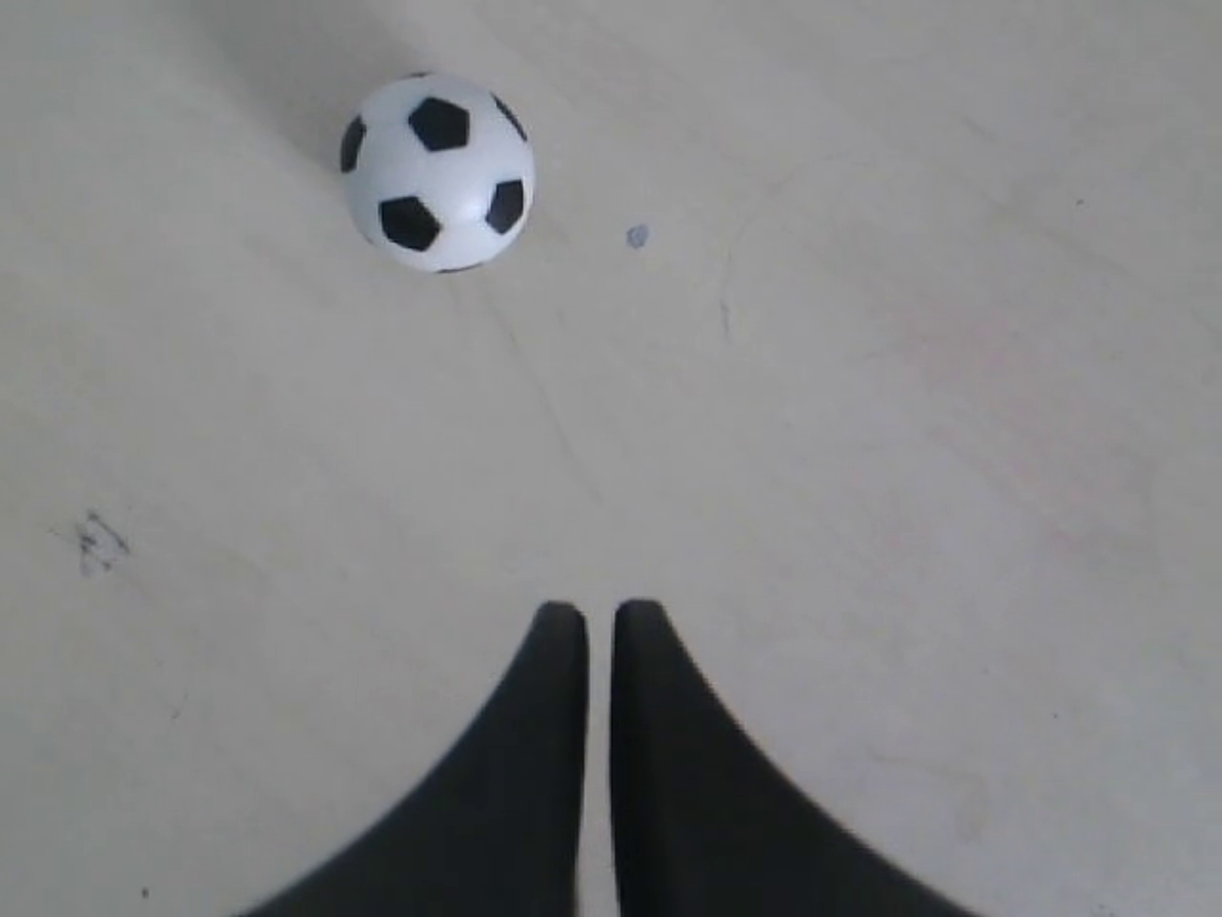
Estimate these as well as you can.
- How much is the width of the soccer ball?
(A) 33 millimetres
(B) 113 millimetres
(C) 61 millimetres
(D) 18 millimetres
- A
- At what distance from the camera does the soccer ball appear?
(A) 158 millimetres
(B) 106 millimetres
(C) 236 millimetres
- A
